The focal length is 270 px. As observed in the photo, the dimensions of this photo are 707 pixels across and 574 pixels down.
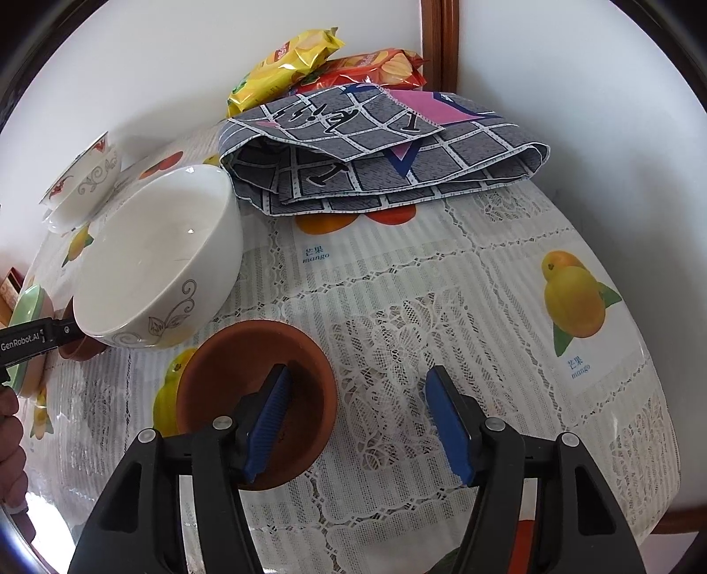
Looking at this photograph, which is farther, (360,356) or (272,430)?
(360,356)

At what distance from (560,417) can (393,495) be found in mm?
92

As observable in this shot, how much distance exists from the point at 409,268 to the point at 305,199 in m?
0.08

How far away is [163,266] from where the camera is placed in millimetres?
157

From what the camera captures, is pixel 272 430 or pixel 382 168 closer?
pixel 272 430

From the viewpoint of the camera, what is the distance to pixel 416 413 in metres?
0.11

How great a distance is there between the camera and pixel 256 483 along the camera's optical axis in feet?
0.25

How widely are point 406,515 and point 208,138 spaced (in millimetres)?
475

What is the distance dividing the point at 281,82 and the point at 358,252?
11.23 inches

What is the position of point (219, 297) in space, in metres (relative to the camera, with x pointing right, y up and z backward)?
(-0.070, 0.002, -0.124)

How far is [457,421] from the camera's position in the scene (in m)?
0.08

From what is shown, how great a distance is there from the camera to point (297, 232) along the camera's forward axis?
0.573 ft

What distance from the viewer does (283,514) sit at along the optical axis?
91mm

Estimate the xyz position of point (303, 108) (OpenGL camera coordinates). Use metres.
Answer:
(-0.054, 0.186, -0.211)

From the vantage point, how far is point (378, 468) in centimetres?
10.1

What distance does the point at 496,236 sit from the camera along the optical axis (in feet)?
0.54

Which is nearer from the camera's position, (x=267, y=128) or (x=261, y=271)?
(x=261, y=271)
